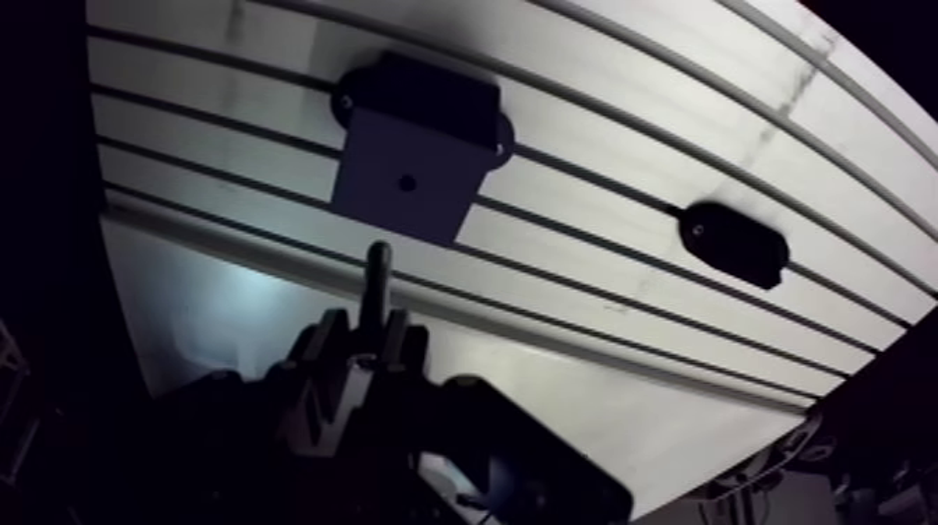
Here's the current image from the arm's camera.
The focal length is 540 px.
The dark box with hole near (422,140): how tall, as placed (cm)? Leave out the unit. 7.1
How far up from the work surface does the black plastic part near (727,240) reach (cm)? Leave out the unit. 3.8
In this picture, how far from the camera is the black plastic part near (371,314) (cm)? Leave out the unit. 17.7
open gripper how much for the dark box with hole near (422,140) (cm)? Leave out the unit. 7.6
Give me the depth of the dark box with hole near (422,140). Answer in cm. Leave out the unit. 25.9
